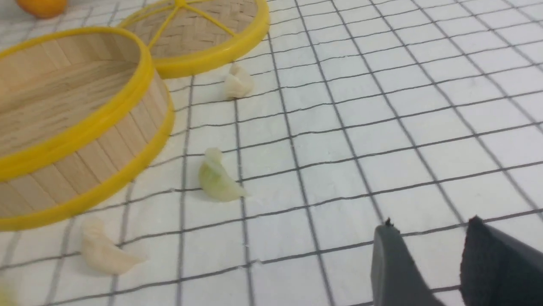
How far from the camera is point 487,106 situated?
0.323 meters

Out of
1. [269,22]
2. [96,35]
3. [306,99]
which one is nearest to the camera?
[306,99]

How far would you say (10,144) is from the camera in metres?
0.371

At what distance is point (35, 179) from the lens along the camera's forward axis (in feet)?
0.987

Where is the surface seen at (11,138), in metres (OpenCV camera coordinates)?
(-0.249, -0.014, 0.378)

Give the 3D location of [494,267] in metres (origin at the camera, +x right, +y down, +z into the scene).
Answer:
(0.051, 0.026, 0.088)

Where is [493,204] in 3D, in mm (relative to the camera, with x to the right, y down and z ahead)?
(146, 34, 252)

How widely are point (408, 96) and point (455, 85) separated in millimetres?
43

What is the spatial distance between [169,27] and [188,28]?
2.7cm

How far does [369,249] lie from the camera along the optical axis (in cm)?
24.8

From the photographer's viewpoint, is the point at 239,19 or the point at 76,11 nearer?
the point at 239,19

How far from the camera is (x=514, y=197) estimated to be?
0.829ft

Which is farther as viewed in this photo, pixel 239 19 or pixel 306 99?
pixel 239 19

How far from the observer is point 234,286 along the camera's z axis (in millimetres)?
251

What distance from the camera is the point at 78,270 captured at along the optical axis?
0.948ft

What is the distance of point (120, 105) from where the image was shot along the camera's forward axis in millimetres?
320

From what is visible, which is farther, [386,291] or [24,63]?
[24,63]

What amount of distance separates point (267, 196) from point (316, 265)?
0.237ft

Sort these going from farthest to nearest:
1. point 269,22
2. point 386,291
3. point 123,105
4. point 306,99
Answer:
point 269,22 > point 306,99 > point 123,105 > point 386,291

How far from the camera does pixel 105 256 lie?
0.279m

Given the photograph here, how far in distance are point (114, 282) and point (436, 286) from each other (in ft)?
0.697

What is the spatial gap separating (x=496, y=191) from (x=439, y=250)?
0.063m

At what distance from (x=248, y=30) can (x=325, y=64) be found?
0.115 meters
